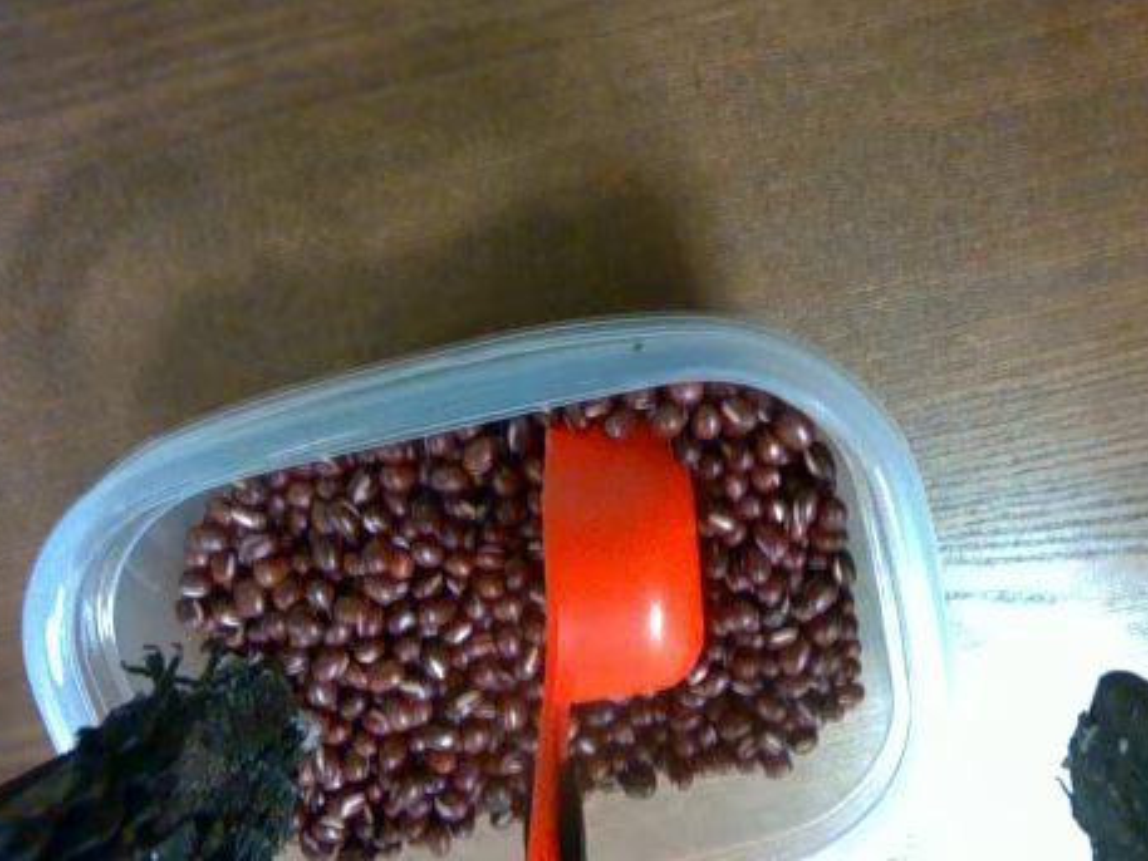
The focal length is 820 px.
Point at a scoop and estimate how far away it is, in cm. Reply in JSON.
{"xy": [624, 618], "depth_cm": 14.8}
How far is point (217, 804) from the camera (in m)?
0.079
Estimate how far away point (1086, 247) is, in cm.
20.7
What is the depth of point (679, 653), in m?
0.155
